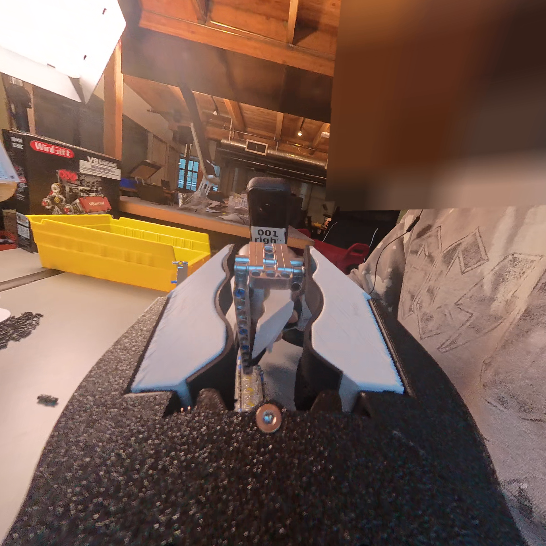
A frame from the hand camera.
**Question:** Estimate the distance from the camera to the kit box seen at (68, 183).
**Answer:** 53.8cm

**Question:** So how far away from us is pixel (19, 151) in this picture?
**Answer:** 47.2cm

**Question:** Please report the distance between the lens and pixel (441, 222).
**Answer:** 28.9cm

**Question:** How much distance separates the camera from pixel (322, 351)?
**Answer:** 7.2cm

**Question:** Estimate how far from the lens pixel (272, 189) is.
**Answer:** 23.0cm

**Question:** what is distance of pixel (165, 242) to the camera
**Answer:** 63.5cm

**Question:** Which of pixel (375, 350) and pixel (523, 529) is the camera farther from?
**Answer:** pixel (523, 529)

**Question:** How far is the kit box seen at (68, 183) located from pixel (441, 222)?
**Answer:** 75.2cm

